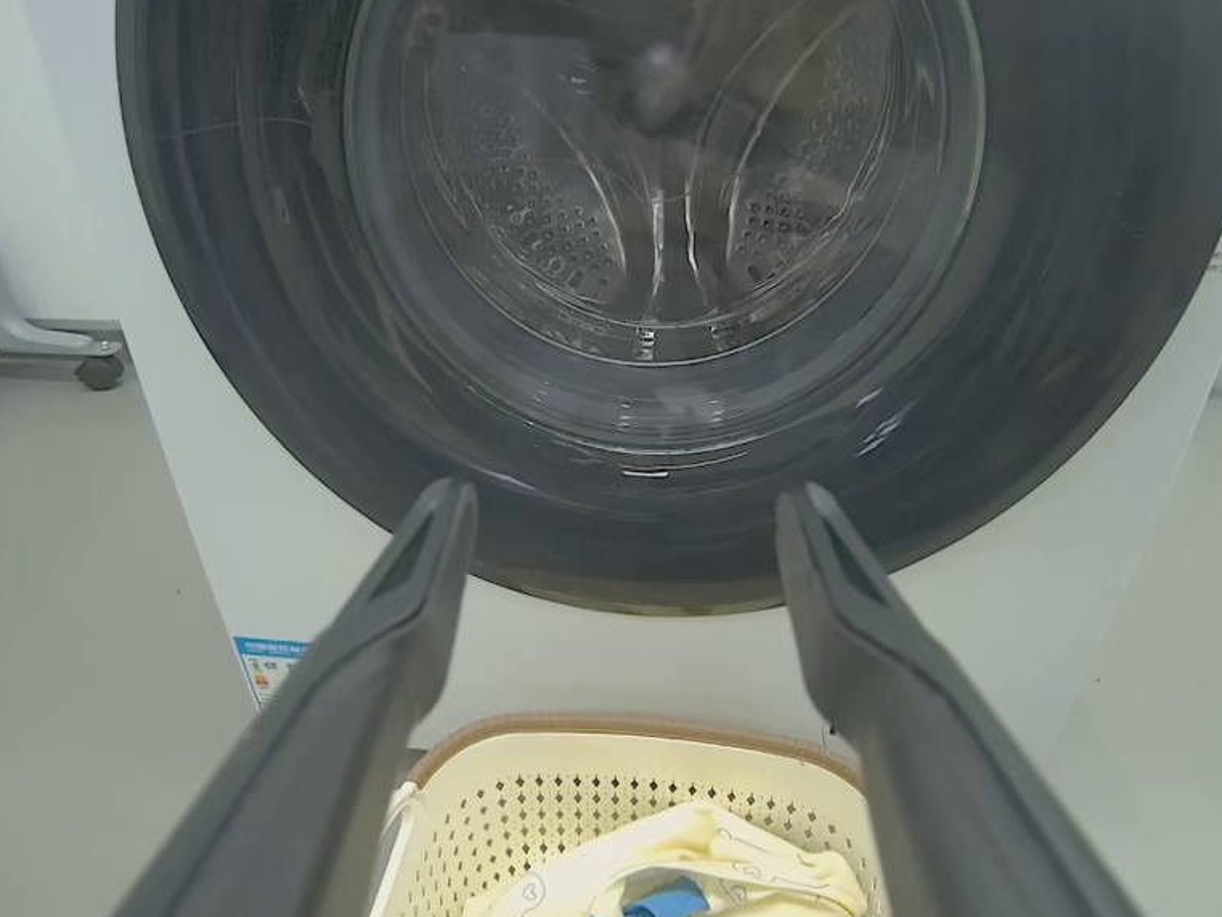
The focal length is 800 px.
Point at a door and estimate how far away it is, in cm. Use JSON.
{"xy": [240, 230], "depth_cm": 37.2}
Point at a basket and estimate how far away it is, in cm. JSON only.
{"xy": [496, 826], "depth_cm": 48.6}
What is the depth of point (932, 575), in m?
0.463
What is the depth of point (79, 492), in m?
0.899
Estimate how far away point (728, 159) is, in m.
0.393
